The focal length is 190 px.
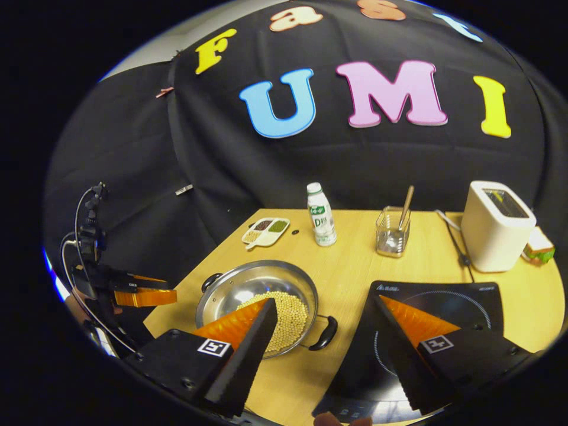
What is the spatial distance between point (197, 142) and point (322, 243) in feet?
2.633

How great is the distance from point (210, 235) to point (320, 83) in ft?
3.515

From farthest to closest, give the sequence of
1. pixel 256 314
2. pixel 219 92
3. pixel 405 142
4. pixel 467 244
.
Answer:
pixel 219 92 → pixel 405 142 → pixel 467 244 → pixel 256 314

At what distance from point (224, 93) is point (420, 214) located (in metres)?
1.008

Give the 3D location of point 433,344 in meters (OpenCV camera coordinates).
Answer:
(0.066, 0.073, 0.047)

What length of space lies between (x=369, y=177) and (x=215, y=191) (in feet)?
2.446

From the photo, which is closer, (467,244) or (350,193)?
(467,244)

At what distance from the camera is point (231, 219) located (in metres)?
1.024

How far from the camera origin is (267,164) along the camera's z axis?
835 mm

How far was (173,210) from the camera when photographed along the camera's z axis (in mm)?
976

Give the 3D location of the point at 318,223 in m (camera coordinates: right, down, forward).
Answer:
(0.094, 0.035, 0.521)

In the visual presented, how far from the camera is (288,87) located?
0.615m

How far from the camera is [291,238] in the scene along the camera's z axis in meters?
0.666

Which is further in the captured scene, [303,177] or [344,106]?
[303,177]

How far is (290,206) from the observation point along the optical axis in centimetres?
92.1

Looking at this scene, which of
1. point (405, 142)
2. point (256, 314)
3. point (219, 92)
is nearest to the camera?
point (256, 314)

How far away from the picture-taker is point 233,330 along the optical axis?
0.095 meters

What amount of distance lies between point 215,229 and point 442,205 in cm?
117.6

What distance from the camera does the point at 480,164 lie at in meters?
0.409

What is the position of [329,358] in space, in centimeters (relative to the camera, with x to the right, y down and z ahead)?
(6.1, 29.3, 23.6)

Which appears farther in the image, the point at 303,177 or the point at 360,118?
the point at 303,177

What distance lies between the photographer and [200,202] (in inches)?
38.98

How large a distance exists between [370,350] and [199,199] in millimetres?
1040
